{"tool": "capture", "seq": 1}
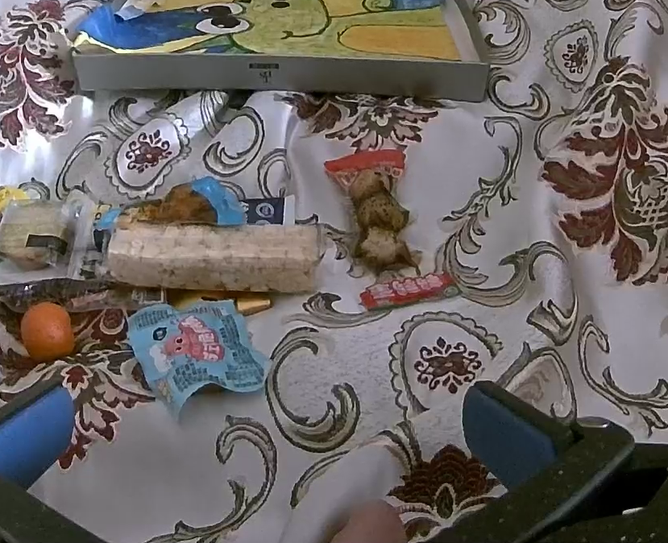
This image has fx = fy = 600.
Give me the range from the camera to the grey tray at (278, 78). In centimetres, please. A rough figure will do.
47 cm
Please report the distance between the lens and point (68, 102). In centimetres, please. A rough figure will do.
49 cm
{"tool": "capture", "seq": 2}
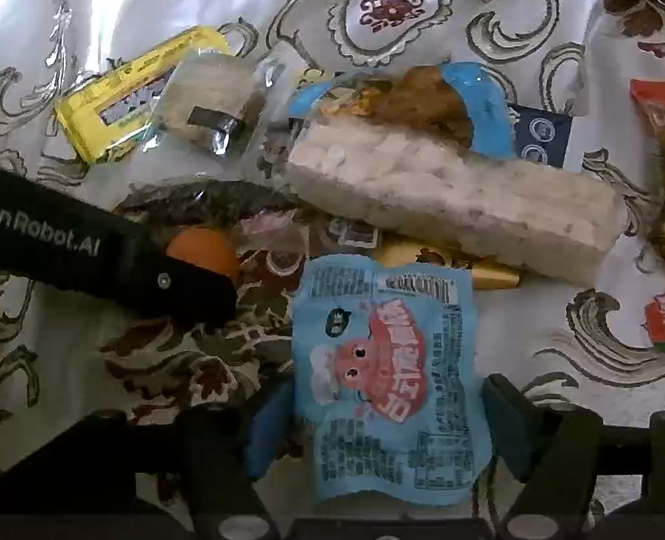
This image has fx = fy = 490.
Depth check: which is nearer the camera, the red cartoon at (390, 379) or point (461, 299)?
The red cartoon at (390, 379)
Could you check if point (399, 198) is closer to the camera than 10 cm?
No
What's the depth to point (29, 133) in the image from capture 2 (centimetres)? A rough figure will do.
26 cm
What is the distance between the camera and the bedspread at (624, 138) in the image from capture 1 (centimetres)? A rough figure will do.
36 cm
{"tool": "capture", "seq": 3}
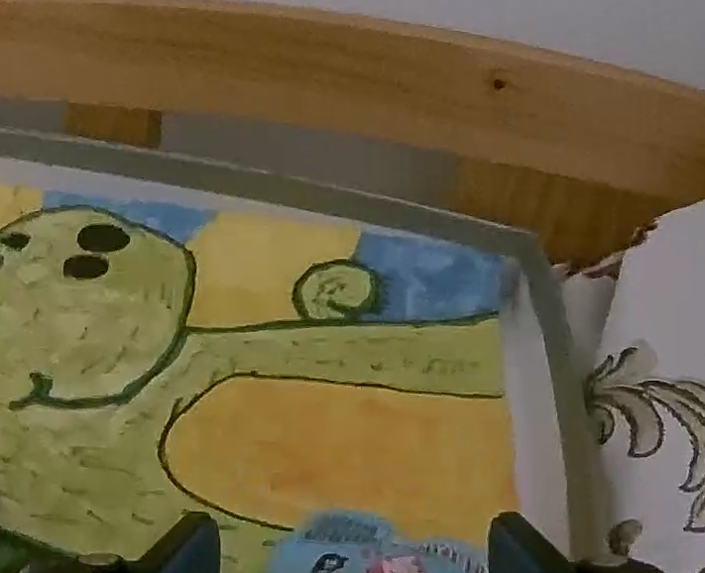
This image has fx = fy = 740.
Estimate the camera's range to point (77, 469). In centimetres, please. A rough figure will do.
21 cm
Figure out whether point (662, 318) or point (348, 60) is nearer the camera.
Point (662, 318)
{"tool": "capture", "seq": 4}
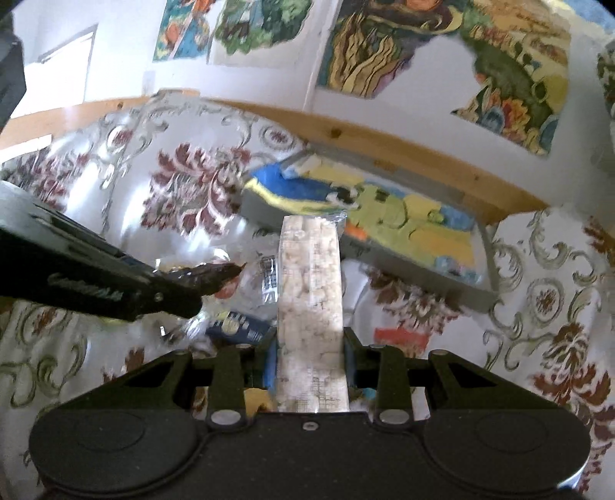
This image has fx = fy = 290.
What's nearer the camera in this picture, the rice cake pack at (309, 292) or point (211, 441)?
Point (211, 441)
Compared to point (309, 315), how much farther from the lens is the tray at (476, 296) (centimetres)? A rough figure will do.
17 cm
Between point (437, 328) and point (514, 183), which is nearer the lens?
Point (437, 328)
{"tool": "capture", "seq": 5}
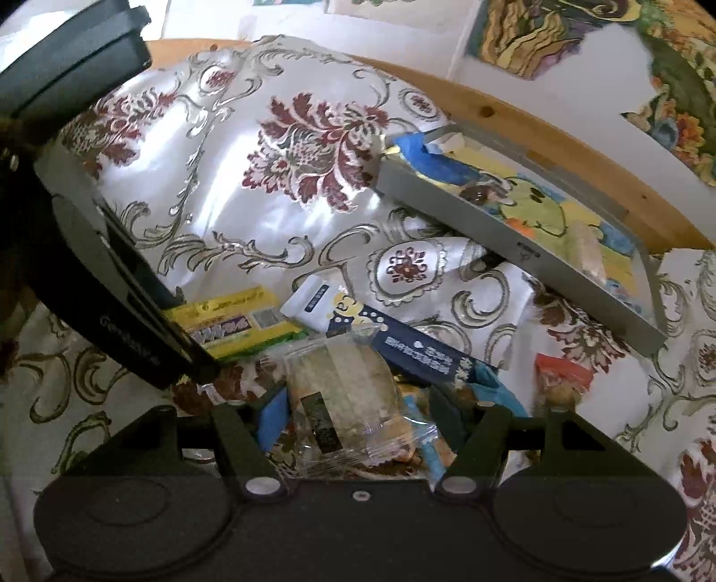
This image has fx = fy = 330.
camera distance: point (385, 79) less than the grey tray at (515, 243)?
No
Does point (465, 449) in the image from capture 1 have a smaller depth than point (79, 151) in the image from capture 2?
No
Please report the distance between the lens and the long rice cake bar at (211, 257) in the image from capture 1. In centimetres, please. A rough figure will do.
35 cm
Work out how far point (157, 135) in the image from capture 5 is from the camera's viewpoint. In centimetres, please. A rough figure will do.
27 cm
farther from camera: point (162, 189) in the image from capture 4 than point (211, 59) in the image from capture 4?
No
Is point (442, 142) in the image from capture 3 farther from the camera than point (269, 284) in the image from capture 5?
Yes
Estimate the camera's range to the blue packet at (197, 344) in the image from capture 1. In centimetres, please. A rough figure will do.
31 cm
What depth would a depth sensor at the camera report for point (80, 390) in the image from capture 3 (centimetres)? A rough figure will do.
25 cm
